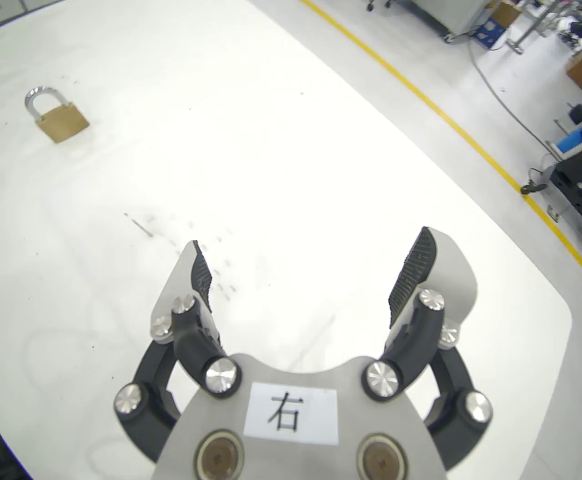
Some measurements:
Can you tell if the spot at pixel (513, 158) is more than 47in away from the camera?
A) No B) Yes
B) Yes
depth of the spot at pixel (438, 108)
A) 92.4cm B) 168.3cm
B) 168.3cm
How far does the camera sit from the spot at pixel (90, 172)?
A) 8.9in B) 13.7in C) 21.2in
A) 8.9in
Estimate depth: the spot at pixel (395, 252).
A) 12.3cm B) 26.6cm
B) 26.6cm
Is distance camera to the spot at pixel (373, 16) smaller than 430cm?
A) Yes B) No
A) Yes
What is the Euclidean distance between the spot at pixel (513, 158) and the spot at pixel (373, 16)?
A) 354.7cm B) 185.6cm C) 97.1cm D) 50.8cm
B) 185.6cm
